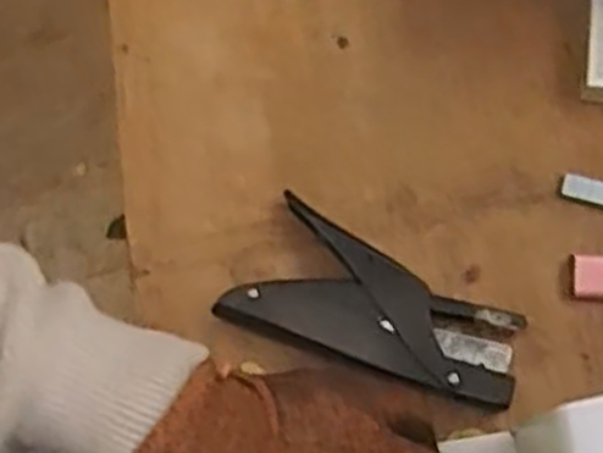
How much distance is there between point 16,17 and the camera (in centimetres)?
153.5

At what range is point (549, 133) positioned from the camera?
518mm

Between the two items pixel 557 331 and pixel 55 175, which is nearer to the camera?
pixel 557 331

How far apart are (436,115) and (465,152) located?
26 mm

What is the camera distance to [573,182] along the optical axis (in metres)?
0.507

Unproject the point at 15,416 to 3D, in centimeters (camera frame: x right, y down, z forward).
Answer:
(-10.5, 7.0, 36.3)

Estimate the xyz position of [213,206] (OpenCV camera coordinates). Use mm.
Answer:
(-48, -11, 525)

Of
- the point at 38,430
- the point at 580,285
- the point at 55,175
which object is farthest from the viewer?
the point at 55,175

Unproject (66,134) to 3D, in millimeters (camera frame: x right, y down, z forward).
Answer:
(-344, -135, 1444)

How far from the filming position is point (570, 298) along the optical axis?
49.3 centimetres

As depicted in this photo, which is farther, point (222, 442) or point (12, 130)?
point (12, 130)

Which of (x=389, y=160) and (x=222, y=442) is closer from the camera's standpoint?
(x=222, y=442)

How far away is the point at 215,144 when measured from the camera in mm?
534

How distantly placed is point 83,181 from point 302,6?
92.3 cm

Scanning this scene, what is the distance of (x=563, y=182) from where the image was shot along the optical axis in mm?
509

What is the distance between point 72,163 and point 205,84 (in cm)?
92.5

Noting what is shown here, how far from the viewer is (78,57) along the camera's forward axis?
1.486 metres

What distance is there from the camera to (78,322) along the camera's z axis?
1.229 feet

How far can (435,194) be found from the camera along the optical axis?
518mm

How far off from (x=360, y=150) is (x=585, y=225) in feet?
0.419

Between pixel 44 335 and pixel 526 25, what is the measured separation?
317 mm

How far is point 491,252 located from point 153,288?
0.594ft

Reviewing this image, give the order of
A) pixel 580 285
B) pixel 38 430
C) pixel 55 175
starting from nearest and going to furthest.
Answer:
pixel 38 430 < pixel 580 285 < pixel 55 175
